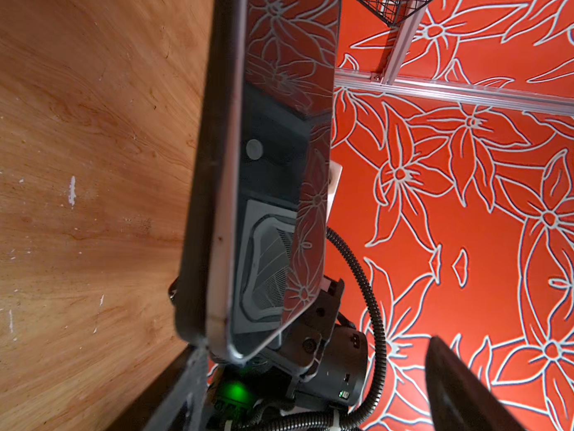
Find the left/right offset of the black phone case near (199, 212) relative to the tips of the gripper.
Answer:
1.1 inches to the left, approximately.
